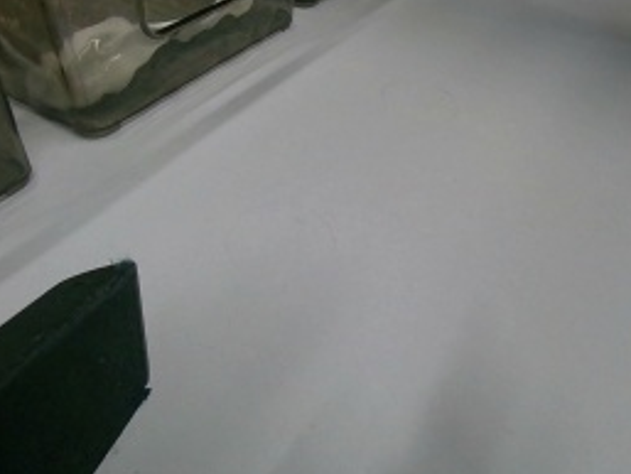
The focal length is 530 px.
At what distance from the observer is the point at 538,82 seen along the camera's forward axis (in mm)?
296

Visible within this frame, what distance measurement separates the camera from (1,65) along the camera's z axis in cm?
22.3

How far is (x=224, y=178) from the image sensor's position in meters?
0.216

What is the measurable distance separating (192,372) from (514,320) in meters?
0.107

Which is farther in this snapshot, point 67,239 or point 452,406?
point 67,239

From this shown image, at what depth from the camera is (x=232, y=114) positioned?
0.809 feet

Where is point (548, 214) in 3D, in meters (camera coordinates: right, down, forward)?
(0.098, -0.009, 0.219)

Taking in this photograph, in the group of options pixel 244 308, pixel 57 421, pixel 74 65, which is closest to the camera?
pixel 57 421

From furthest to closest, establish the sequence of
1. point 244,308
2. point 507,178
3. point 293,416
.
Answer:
1. point 507,178
2. point 244,308
3. point 293,416

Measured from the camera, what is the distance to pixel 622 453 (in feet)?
0.485

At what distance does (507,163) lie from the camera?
0.240 m

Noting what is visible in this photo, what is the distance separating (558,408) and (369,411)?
2.31 inches

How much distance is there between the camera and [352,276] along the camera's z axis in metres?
0.186

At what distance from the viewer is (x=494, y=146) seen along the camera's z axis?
0.248 m

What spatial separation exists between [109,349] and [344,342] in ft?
0.327

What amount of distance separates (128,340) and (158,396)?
0.078 metres

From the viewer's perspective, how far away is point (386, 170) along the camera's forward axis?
9.01 inches

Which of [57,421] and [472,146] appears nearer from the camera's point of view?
[57,421]

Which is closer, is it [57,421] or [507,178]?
[57,421]

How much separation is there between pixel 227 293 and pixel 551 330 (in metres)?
0.110

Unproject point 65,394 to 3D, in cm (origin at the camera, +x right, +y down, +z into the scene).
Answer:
(-3.1, 2.0, 6.8)

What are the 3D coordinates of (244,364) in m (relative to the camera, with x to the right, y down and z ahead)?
(-0.021, 0.038, 0.159)

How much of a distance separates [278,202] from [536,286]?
0.102m
